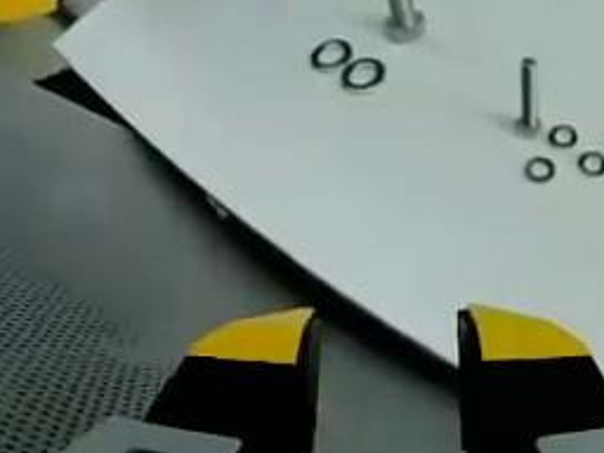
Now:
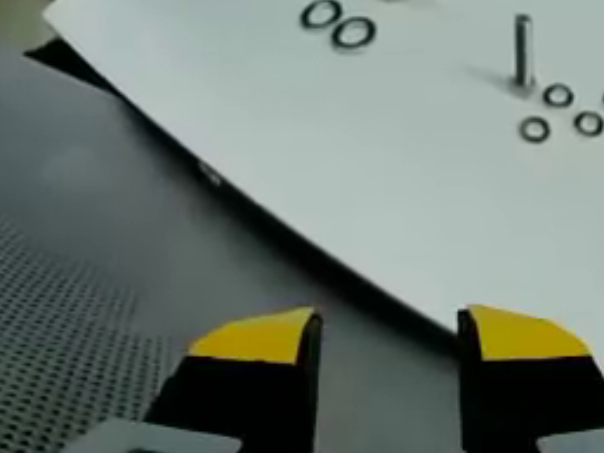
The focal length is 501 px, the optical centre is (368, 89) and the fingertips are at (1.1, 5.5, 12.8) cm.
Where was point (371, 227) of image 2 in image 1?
[376, 264]
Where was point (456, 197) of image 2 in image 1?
[461, 235]
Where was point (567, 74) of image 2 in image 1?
[572, 115]
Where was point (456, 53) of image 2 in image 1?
[463, 95]
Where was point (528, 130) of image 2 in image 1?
[533, 169]
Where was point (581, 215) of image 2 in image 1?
[584, 252]
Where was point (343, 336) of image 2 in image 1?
[347, 367]
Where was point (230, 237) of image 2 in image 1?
[235, 269]
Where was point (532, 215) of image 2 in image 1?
[535, 253]
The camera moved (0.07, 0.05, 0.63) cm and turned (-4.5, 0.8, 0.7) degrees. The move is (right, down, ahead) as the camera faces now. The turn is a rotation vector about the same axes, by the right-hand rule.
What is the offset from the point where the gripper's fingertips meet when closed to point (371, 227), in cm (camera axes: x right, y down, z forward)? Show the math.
Same point in image 1: (376, 264)
Lens distortion: small
With the camera's turn undone = (376, 264) rotated by (4.5, -0.8, -0.7) degrees = (371, 221)
Disparity in y = 221 - 227 = -6 px, too small to triangulate
Depth by eye ~ 27.4 cm
Right of the camera ~ 0.2 cm
Down from the camera ~ 7.8 cm
From the fingertips = (right, down, depth) - fingertips = (0.2, 7.8, 27.4) - (1.1, 5.5, 12.8) = (-0.9, 2.3, 14.6) cm
Between the fingers? no
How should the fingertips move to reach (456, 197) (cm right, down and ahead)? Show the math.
Same point in image 1: (461, 235)
Lens distortion: small
With the camera's turn undone = (461, 235) rotated by (4.5, -0.8, -0.7) degrees = (454, 192)
Disparity in y = 192 - 197 = -5 px, too small to triangulate
Depth by eye ~ 27.3 cm
Right of the camera ~ 4.9 cm
Down from the camera ~ 6.0 cm
From the fingertips = (right, down, depth) - fingertips = (4.9, 6.0, 27.3) - (1.1, 5.5, 12.8) = (3.8, 0.5, 14.5) cm
Between the fingers? no
